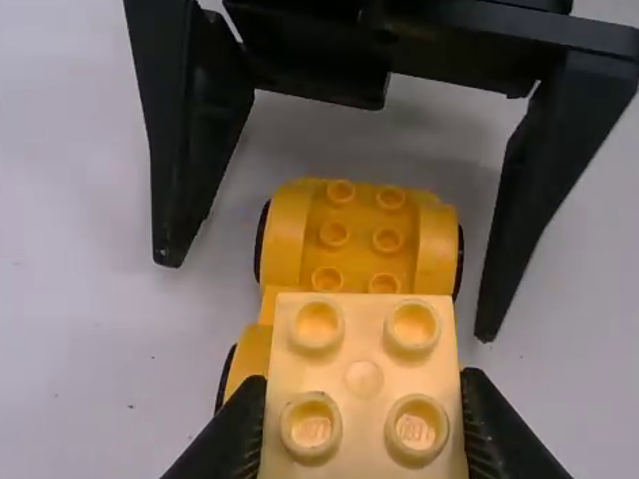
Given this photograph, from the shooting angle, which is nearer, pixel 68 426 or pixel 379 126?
pixel 68 426

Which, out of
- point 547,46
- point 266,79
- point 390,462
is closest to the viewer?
point 390,462

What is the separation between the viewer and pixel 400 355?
9.0cm

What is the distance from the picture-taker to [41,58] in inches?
9.30

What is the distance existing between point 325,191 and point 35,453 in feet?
0.350

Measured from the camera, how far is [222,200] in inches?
7.72

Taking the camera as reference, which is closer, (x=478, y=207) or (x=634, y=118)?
(x=478, y=207)

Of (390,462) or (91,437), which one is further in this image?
(91,437)

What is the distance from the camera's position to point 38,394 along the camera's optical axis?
157 mm

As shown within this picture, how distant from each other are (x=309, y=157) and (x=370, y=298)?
4.75 inches

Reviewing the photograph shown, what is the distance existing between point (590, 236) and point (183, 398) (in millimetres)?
152

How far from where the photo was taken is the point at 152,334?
0.549ft

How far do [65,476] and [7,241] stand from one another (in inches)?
3.24

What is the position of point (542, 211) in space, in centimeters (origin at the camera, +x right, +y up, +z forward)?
(5.8, 0.7, 13.3)

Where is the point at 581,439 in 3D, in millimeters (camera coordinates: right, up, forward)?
(77, -58, 151)

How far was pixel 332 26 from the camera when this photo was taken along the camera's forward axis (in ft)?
0.510

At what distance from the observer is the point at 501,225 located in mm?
144

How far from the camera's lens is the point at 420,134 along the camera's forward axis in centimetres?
21.8

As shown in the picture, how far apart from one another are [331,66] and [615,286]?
0.126m

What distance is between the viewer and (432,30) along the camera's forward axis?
0.135m

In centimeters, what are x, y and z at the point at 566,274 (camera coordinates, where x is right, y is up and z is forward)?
(8.7, -1.2, 18.2)

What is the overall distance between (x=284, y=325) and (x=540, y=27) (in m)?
0.098

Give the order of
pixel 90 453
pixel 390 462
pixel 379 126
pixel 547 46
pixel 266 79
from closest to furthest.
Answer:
pixel 390 462 → pixel 547 46 → pixel 90 453 → pixel 266 79 → pixel 379 126
